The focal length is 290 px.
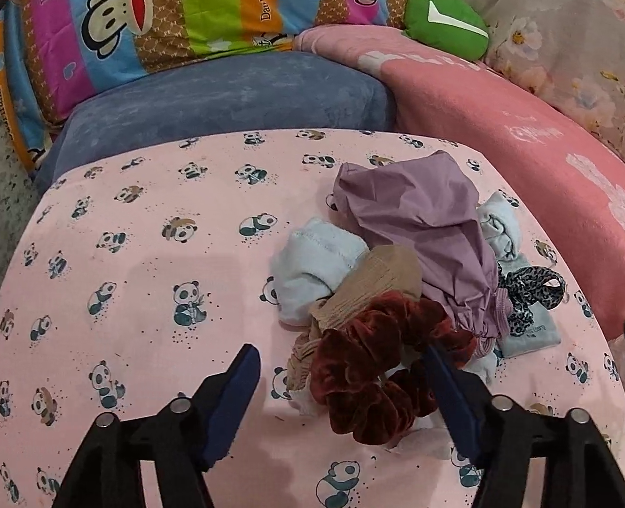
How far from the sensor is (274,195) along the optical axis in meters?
0.263

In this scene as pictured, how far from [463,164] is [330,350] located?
33.8 cm

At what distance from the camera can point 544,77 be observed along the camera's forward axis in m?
0.639

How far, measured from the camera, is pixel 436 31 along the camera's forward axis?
0.758m

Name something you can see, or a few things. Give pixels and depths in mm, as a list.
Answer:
- blue cushion (224, 100): 441 mm
- purple cloth (425, 217): 170 mm
- leopard-print scrunchie (530, 292): 172 mm
- pink panda-print table (148, 292): 193 mm
- dark red velvet scrunchie (375, 367): 118 mm
- tan cloth (375, 283): 154 mm

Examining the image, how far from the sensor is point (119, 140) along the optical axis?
1.148 ft

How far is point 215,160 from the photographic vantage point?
11.78 inches

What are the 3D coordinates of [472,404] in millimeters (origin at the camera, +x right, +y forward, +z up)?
(46, 67, -44)

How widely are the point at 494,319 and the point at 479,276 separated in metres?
0.029

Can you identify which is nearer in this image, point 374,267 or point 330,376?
point 330,376

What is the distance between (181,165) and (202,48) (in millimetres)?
564

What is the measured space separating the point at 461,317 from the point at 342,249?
8.3cm

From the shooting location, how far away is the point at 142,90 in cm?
48.9

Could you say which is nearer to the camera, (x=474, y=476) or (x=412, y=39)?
(x=474, y=476)

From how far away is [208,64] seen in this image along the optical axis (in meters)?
0.616

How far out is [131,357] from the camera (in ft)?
0.528

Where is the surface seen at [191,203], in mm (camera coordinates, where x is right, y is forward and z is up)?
(-115, 255, 48)

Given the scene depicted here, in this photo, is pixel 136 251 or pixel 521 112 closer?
pixel 136 251
